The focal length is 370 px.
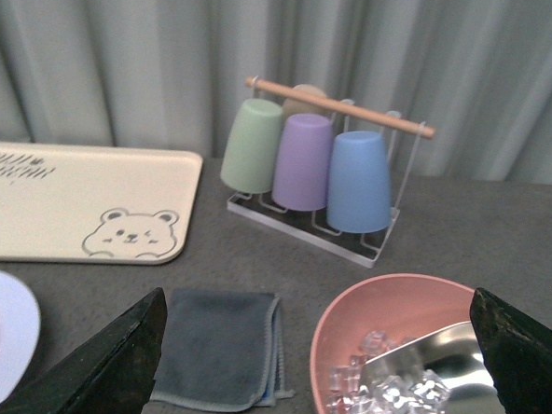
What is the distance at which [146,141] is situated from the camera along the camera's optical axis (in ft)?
2.194

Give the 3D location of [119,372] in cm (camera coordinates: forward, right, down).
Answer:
(7.5, -3.2, 3.4)

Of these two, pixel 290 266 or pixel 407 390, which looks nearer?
pixel 407 390

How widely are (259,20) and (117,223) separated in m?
0.361

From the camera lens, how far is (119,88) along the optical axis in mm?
613

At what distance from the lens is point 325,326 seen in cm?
28.8

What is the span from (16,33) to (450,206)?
0.725 meters

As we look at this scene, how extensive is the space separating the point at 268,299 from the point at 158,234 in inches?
7.53

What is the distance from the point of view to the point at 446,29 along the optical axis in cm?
59.3

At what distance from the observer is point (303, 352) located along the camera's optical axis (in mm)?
371

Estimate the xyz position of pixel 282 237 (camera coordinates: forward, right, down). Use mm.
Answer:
(516, 10, 42)

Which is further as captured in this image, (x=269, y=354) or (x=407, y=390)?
(x=269, y=354)

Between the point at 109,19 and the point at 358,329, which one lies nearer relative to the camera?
the point at 358,329

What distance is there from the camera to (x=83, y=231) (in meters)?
0.495

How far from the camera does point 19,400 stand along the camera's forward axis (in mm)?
62

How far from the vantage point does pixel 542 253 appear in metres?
0.534

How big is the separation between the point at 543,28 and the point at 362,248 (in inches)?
17.82

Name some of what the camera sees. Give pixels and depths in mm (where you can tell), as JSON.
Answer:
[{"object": "metal scoop", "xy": [439, 360]}, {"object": "pink bowl", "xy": [355, 312], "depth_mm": 324}, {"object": "wire cup rack", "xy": [309, 224]}]
